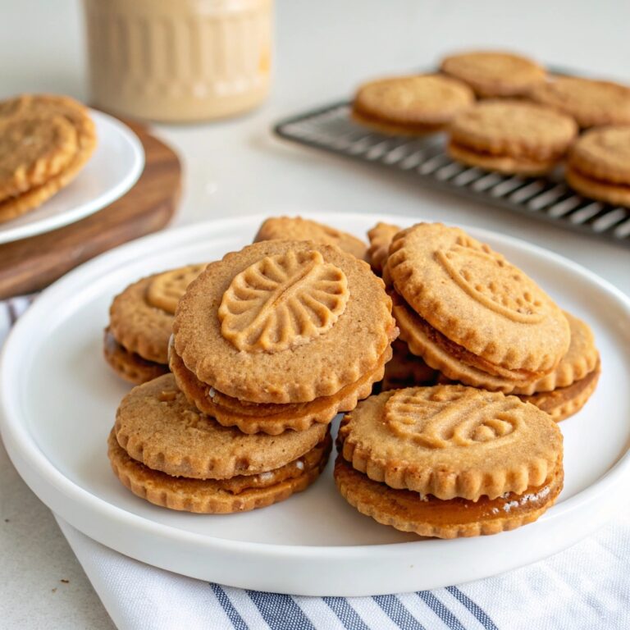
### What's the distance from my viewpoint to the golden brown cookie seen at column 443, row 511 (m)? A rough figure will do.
0.37 meters

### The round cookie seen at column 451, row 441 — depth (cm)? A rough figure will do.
38 centimeters

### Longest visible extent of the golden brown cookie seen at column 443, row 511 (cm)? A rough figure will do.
6 centimeters

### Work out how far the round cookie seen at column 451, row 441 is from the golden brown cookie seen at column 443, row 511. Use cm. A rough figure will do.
2 centimeters

